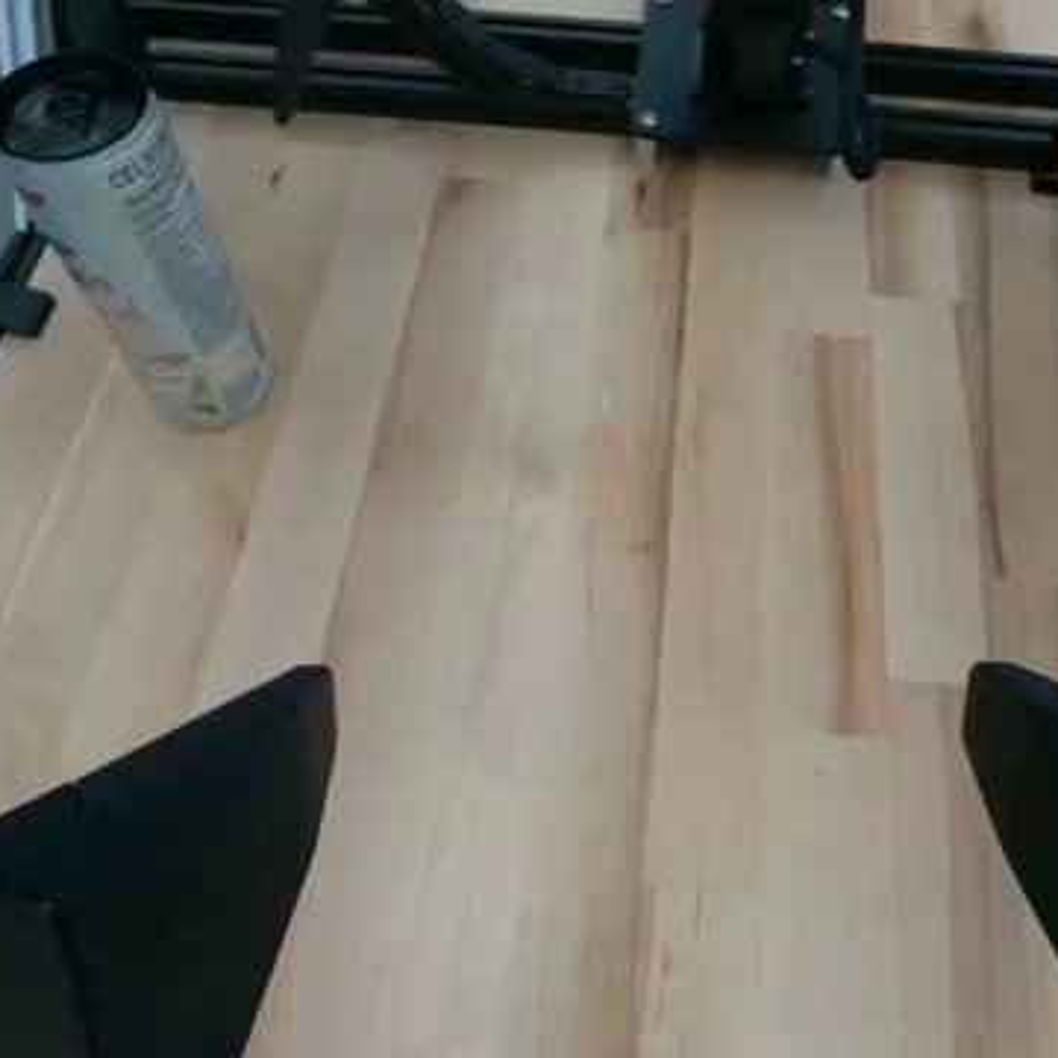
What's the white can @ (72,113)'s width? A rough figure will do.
0.06 metres
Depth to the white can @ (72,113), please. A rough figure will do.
0.32 metres
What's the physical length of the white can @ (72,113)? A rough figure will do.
0.16 metres
